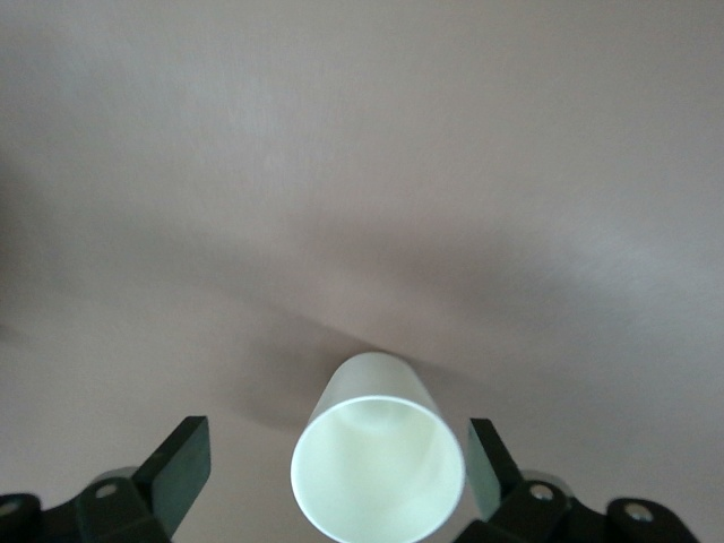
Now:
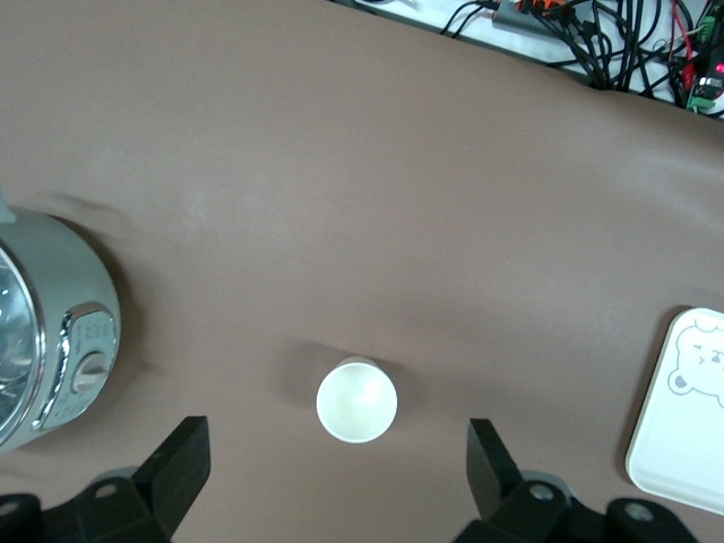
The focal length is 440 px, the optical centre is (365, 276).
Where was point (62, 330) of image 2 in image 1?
out of view
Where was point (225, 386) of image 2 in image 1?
[136, 376]
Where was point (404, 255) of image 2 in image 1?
[496, 168]
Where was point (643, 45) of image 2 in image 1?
out of view
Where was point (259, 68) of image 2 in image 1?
out of view
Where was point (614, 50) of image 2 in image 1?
out of view
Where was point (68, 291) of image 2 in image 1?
out of view
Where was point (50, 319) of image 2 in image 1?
out of view
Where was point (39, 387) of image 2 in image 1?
out of view
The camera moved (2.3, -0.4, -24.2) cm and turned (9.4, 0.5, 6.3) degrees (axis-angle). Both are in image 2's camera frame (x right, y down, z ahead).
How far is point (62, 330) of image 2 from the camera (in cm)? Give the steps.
In image 1: out of view, so can't triangulate
Depth by eye ≈ 38.0 cm
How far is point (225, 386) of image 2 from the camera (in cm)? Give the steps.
In image 1: (136, 376)
Lens distortion: small
Corrected for the turn = (136, 376) rotated by (-9.4, -0.5, -6.3) degrees = (135, 483)
Parallax in y = 483 - 386 = 97 px
Pixels from centre = 483 - 276 = 207 px
Depth = (focal length * move down - pixels from centre * move ahead) / parallax = (440 * (-0.4) - 207 * (-24.2)) / 97 = (-176 - (-5009.4)) / 97 = 4833.4 / 97 = 49.8 cm
